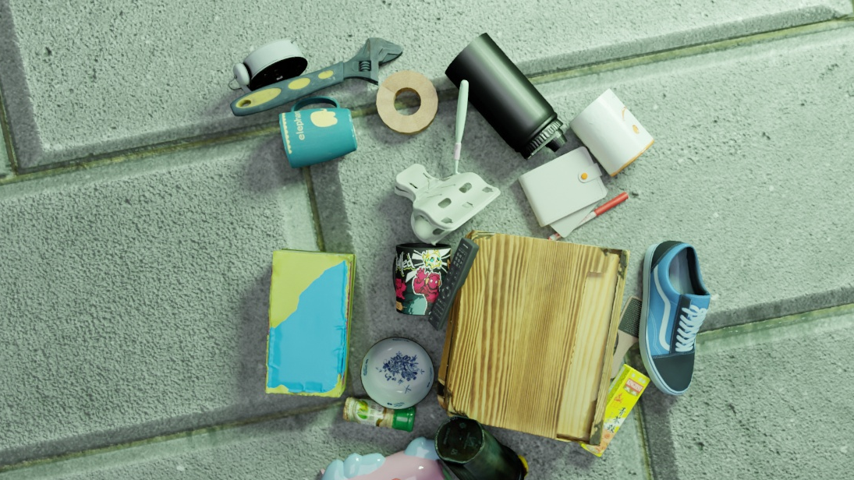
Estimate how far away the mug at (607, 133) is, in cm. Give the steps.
Opposite edges: (587, 106), (634, 160)
Real size: about 10.9 cm
Size in pixels = sqrt((634 - 587)^2 + (160 - 106)^2) = 72 px
Focal length: about 720 px
Depth = focal length * real size / size in pixels = 720 * 10.9 / 72 = 109.0 cm
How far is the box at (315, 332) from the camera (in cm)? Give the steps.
Opposite edges: (314, 252), (304, 395)
Real size: about 22.0 cm
Size in pixels = sqrt((314 - 304)^2 + (395 - 252)^2) = 143 px
Depth = focal length * real size / size in pixels = 720 * 22.0 / 143 = 110.8 cm
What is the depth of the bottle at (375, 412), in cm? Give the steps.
Opposite edges: (343, 407), (414, 419)
Real size: about 11.3 cm
Size in pixels = sqrt((414 - 343)^2 + (419 - 407)^2) = 72 px
Depth = focal length * real size / size in pixels = 720 * 11.3 / 72 = 113.0 cm
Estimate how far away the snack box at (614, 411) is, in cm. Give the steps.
Opposite edges: (637, 370), (589, 451)
Real size: about 14.9 cm
Size in pixels = sqrt((637 - 589)^2 + (451 - 370)^2) = 94 px
Depth = focal length * real size / size in pixels = 720 * 14.9 / 94 = 114.1 cm
